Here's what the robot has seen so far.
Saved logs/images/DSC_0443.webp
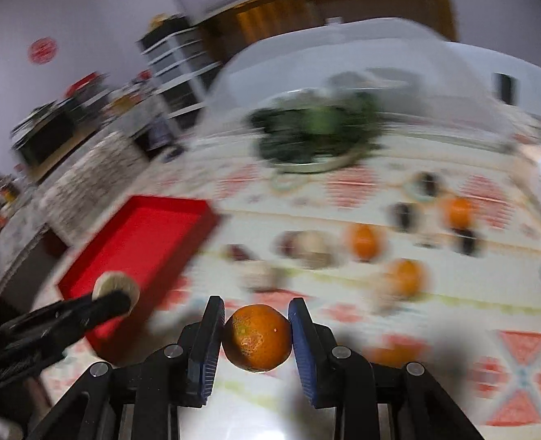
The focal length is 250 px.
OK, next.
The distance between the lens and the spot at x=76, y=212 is 62.3 cm.
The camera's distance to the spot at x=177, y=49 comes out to 119.2 cm.
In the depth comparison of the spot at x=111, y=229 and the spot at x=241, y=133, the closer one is the spot at x=111, y=229.
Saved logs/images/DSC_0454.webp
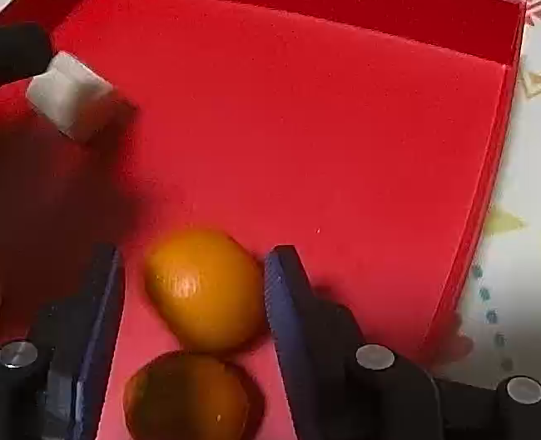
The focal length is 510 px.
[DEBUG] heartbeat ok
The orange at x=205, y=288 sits 13.7 cm from the camera.
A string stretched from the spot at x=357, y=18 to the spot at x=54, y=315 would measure 18.1 cm.
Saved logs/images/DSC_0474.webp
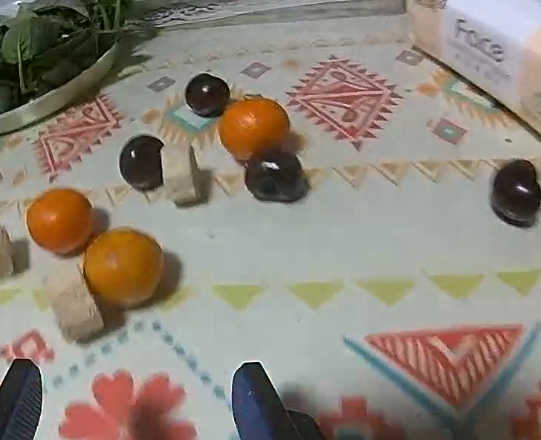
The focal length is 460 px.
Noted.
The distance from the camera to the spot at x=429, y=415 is 14.5 cm.
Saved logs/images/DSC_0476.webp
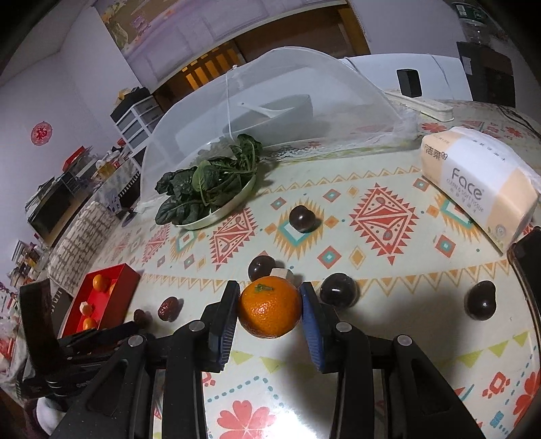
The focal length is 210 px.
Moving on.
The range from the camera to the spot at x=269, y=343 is 15.4 cm.
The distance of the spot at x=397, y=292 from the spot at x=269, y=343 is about 11.2 cm.
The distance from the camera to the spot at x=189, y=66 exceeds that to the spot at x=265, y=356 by 97.4 cm.
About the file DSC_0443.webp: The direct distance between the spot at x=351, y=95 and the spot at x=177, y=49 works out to 136.7 cm.
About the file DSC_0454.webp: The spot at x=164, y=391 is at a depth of 12.5 cm.
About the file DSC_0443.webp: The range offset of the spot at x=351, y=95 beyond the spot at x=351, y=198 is 5.7 cm.
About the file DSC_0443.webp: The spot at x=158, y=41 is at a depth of 117.4 cm.
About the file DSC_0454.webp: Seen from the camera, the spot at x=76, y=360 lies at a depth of 8.3 cm.
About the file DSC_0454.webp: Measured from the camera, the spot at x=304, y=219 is 17.8 cm away.
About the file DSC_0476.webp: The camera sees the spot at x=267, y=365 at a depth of 14.1 cm.
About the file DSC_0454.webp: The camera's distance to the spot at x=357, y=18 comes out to 21.4 cm.
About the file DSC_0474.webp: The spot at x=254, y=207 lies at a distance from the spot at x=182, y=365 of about 8.7 cm.
